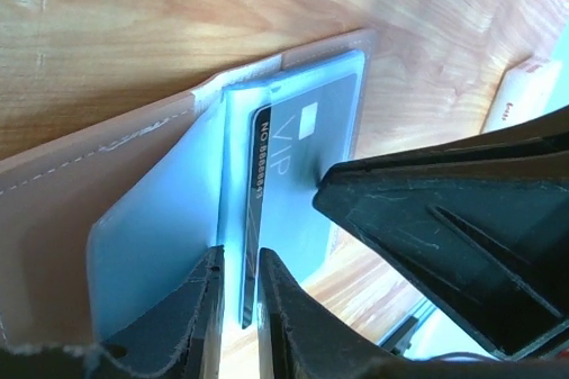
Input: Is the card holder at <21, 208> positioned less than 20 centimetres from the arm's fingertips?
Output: yes
